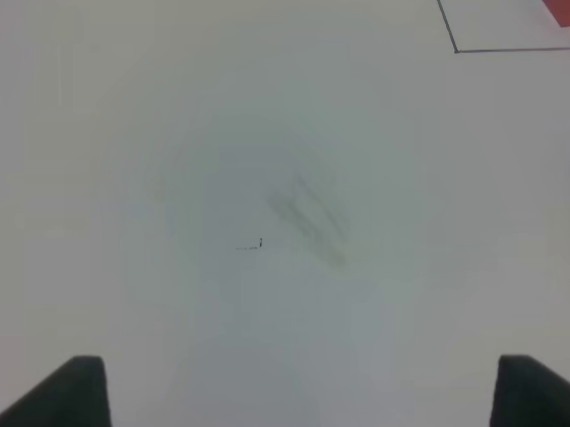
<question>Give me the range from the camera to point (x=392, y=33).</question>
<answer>about 52.4 cm</answer>
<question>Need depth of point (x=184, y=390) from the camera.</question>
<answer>about 34.4 cm</answer>
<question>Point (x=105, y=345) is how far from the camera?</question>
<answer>about 35.8 cm</answer>
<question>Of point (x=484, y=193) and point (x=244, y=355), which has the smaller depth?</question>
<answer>point (x=244, y=355)</answer>
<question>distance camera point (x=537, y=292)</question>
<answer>about 38.6 cm</answer>
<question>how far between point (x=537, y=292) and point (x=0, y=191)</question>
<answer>about 35.7 cm</answer>
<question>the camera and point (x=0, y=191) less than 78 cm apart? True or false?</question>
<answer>true</answer>
